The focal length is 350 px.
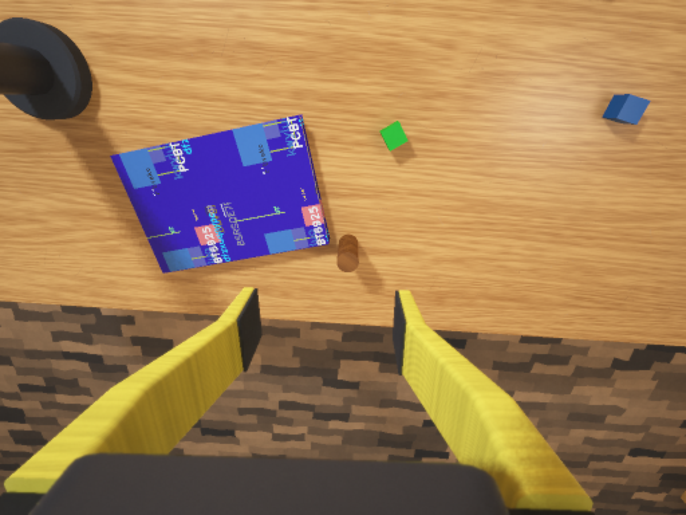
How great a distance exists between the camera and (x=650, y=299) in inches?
17.75

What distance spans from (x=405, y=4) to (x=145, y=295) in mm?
455

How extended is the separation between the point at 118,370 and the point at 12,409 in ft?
1.76

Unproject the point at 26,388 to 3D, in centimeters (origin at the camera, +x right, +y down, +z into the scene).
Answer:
(-124.5, 51.3, 137.8)

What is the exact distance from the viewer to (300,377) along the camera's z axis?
131.8 centimetres

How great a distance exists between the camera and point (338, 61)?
1.155ft

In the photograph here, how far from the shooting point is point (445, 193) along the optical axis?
403 mm

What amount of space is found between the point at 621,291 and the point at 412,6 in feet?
1.38

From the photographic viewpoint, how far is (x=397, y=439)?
1436mm

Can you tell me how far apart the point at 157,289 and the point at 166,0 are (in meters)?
0.32

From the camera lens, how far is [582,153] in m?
0.38

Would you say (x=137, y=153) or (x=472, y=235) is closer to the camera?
(x=137, y=153)

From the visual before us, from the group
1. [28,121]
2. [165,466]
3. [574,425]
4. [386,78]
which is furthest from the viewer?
[574,425]

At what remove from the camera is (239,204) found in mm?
393

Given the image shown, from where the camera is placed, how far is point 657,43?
0.34 metres

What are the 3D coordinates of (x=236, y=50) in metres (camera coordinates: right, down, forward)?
(-0.106, -0.207, 0.351)

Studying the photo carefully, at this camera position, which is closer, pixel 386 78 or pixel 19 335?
pixel 386 78
